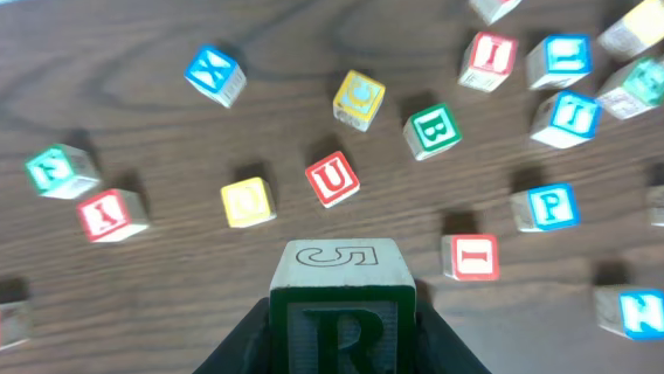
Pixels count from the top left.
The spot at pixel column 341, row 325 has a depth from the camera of 7.5 centimeters.
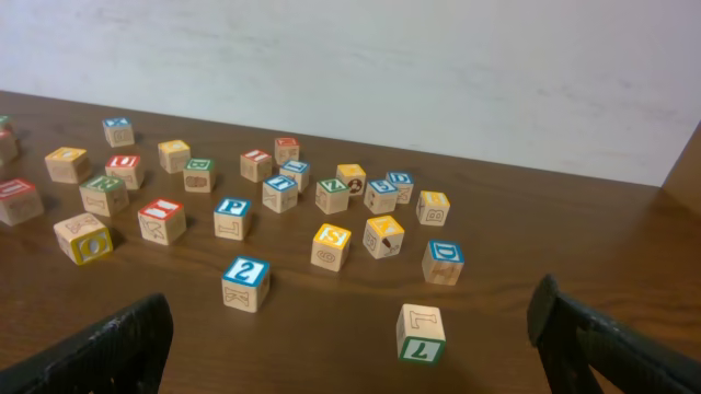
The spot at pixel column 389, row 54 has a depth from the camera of 54.3 centimeters.
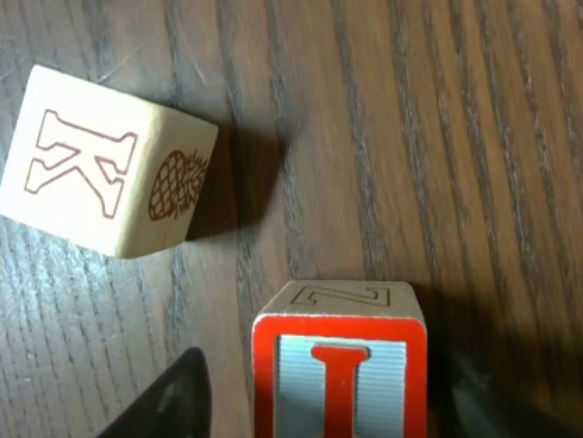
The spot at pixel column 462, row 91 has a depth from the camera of 9.9 centimeters.
